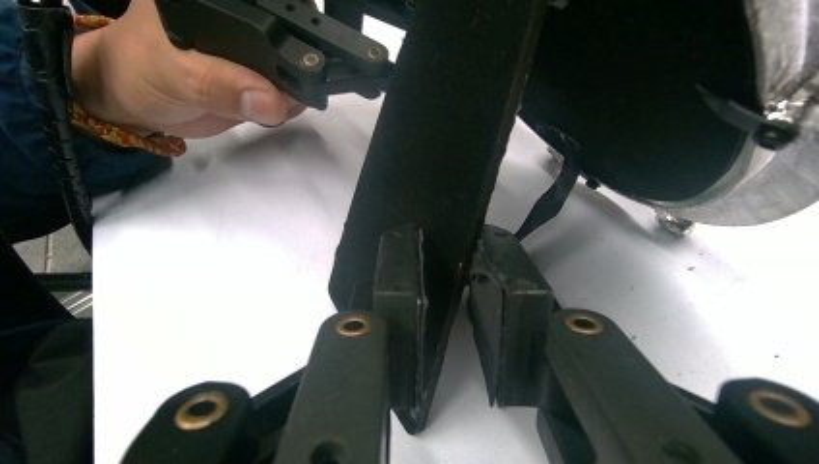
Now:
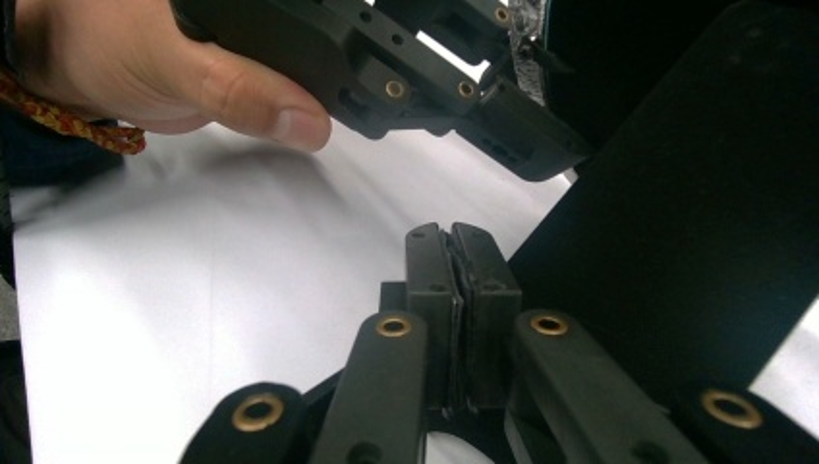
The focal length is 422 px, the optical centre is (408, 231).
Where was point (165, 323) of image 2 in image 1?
[189, 279]
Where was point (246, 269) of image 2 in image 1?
[250, 235]
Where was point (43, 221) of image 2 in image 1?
[114, 213]
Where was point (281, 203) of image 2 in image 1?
[282, 181]
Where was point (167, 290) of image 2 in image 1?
[193, 255]
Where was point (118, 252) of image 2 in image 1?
[163, 229]
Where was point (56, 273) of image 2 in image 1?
[122, 248]
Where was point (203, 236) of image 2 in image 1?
[223, 213]
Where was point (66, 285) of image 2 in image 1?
[128, 256]
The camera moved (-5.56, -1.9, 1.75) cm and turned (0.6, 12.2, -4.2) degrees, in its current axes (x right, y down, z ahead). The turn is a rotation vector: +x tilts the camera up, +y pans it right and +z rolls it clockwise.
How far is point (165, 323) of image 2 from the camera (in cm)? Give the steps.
Match in image 1: (189, 279)
Lens distortion: small
Corrected for the turn = (189, 279) rotated by (-0.6, -12.2, 4.2) degrees = (54, 269)
Parallax in x = 54 − 165 = -111 px
Pixels from centre = 54 − 408 = -354 px
Depth = (focal length × move right − pixels from centre × move ahead) ÷ parallax = (422 × (-5.56) − (-354) × 1.75) ÷ (-111) = (-2346.32 − (-619.5)) ÷ (-111) = -1726.82 ÷ (-111) = 15.6 cm
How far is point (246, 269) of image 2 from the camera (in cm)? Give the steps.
Match in image 1: (250, 235)
Lens distortion: small
Corrected for the turn = (250, 235) rotated by (-0.6, -12.2, 4.2) degrees = (137, 224)
Parallax in x = 137 − 246 = -109 px
Pixels from centre = 137 − 408 = -271 px
Depth = (focal length × move right − pixels from centre × move ahead) ÷ parallax = (422 × (-5.56) − (-271) × 1.75) ÷ (-109) = (-2346.32 − (-474.25)) ÷ (-109) = -1872.07 ÷ (-109) = 17.2 cm
